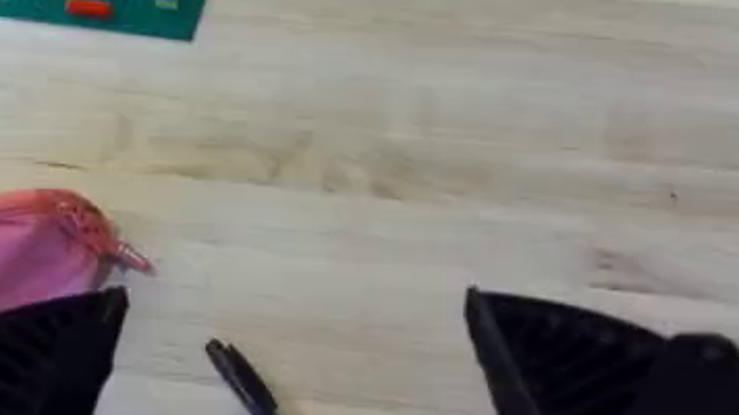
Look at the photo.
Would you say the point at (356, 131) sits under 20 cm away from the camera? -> no
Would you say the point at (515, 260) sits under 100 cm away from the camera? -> yes
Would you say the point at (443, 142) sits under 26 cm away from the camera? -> no
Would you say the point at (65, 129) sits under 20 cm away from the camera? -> no
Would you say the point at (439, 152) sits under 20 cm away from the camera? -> no
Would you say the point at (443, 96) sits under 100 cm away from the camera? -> yes
